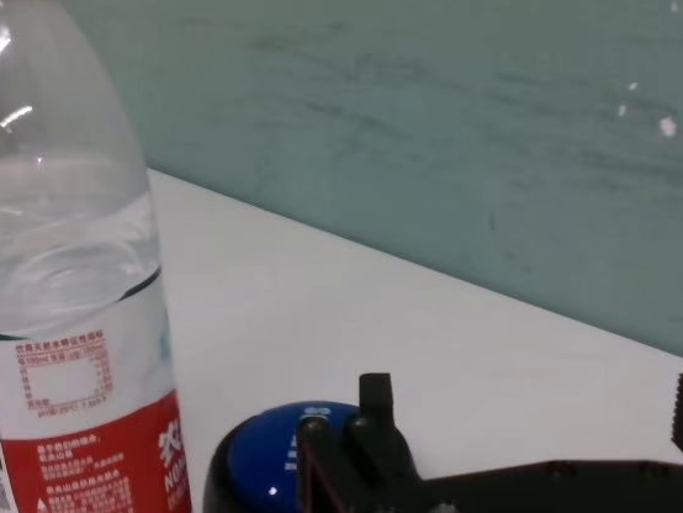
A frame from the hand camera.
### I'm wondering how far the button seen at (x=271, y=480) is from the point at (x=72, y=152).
138 mm

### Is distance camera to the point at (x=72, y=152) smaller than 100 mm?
No

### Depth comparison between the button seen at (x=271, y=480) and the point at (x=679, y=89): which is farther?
The point at (x=679, y=89)

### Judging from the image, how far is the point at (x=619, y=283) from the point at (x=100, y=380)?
323 mm

